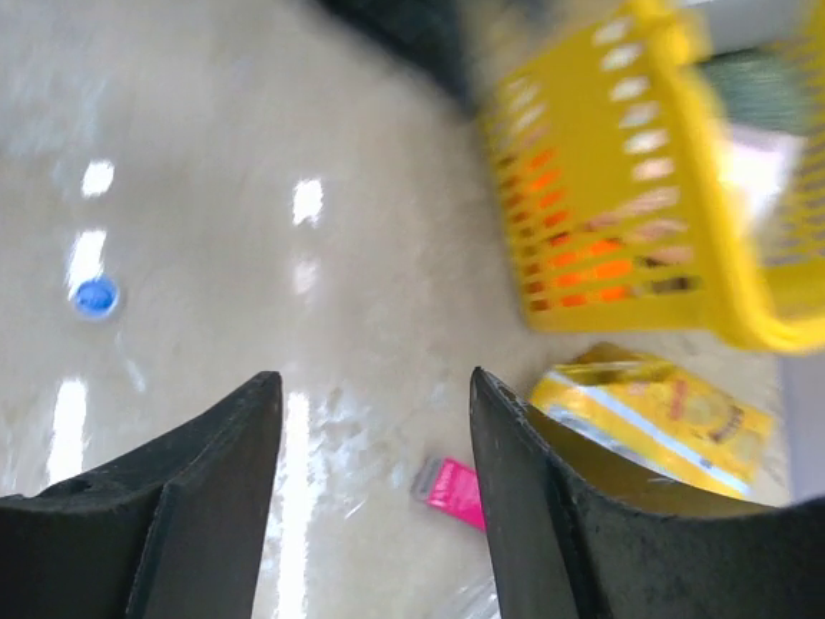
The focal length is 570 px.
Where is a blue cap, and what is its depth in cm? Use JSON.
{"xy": [95, 298], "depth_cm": 38.7}
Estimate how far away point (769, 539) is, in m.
0.039
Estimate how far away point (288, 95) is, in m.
0.456
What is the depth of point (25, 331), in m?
0.381
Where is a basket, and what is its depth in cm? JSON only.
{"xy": [626, 227], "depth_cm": 32.1}
